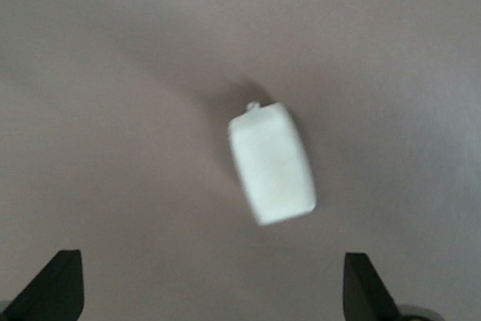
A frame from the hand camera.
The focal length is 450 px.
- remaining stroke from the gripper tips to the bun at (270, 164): 0.087 meters
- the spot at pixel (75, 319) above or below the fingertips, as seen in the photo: below
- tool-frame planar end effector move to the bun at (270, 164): right 0.027 meters, up 0.024 meters
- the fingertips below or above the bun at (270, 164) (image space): below
